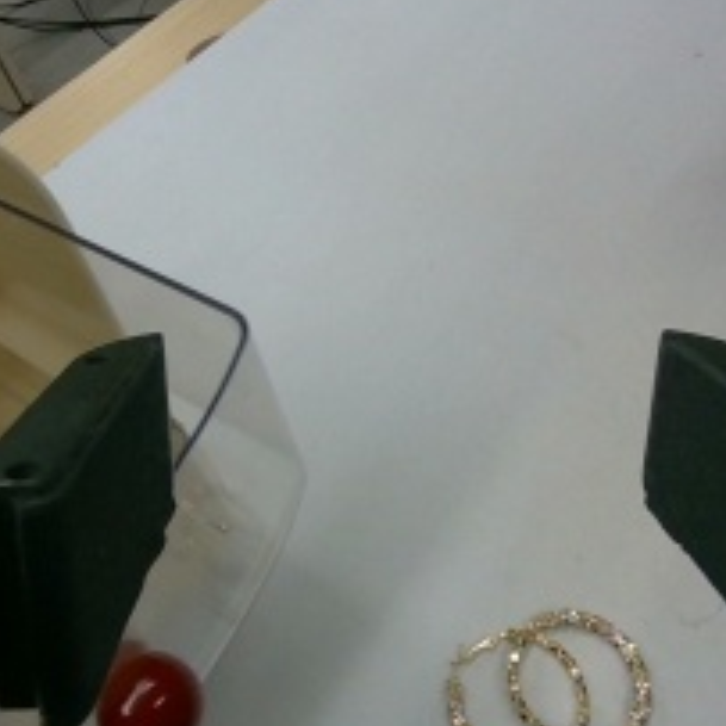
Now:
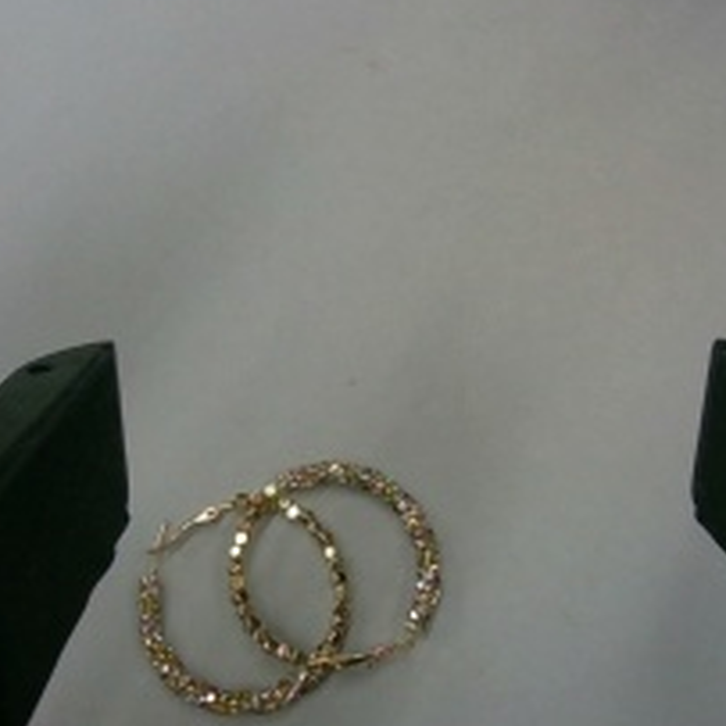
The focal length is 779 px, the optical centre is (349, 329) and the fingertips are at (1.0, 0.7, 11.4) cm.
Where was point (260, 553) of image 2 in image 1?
[526, 670]
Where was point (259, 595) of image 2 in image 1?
[528, 697]
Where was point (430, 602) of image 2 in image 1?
[645, 710]
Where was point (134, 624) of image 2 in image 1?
[445, 711]
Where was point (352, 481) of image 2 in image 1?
[585, 623]
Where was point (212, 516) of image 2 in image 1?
[492, 643]
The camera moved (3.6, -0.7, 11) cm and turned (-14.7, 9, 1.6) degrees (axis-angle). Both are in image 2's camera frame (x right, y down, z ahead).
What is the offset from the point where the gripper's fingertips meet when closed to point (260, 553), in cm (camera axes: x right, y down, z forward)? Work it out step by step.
Match in image 1: (526, 670)
Lens distortion: small
Corrected for the turn = (526, 670) rotated by (14.7, -9, -1.6) degrees = (398, 444)
Parallax in x = 398 - 260 = 138 px
Pixels from centre = 398 - 349 = 49 px
Depth = (focal length * move right - pixels from centre * move ahead) / parallax = (779 * 3.6 - 49 * 11) / 138 = (2804.4 - 539) / 138 = 2265.4 / 138 = 16.4 cm
Right of the camera = (x - centre x) * depth / focal length = (260 - 349) * 16.4 / 779 = -1.9 cm
Down from the camera = (y - centre y) * depth / focal length = (553 - 329) * 16.4 / 779 = 4.7 cm
Offset = (right, down, depth) - fingertips = (-1.9, 4.7, 16.4) - (1.0, 0.7, 11.4) = (-2.9, 4.0, 5.0) cm
Between the fingers? no
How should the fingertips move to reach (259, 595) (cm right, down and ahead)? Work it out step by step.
Match in image 1: (528, 697)
Lens distortion: small
Corrected for the turn = (528, 697) rotated by (14.7, -9, -1.6) degrees = (400, 466)
Parallax in x = 400 - 259 = 141 px
Pixels from centre = 400 - 349 = 51 px
Depth = (focal length * move right - pixels from centre * move ahead) / parallax = (779 * 3.6 - 51 * 11) / 141 = (2804.4 - 561) / 141 = 2243.4 / 141 = 15.9 cm
Right of the camera = (x - centre x) * depth / focal length = (259 - 349) * 15.9 / 779 = -1.8 cm
Down from the camera = (y - centre y) * depth / focal length = (595 - 329) * 15.9 / 779 = 5.4 cm
Offset = (right, down, depth) - fingertips = (-1.8, 5.4, 15.9) - (1.0, 0.7, 11.4) = (-2.8, 4.7, 4.5) cm
Between the fingers? no
